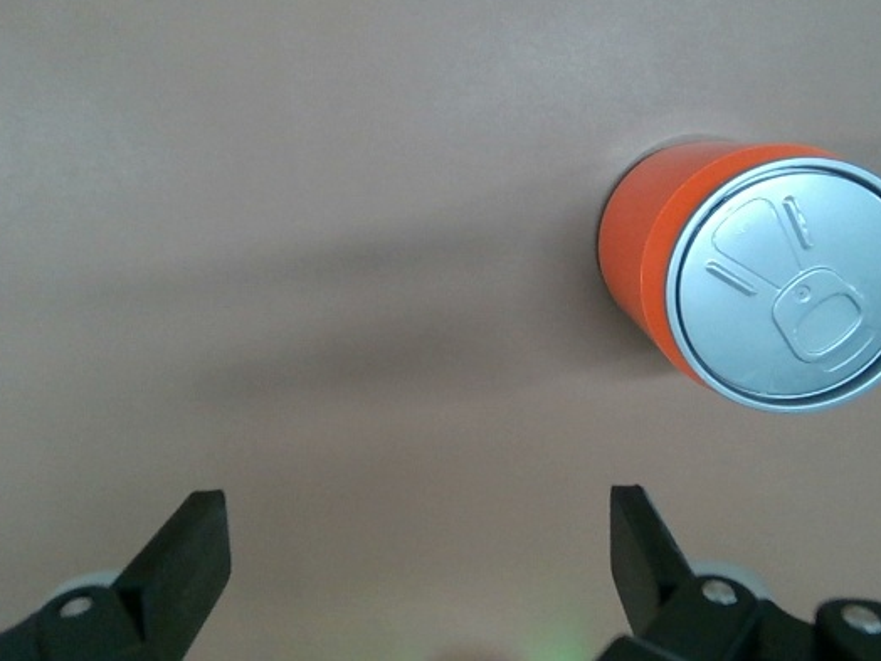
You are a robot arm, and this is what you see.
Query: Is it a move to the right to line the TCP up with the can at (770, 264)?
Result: Yes.
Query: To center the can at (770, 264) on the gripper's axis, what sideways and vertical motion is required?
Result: Right 8.2 in, up 1.1 in.
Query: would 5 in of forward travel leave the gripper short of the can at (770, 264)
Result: Yes.
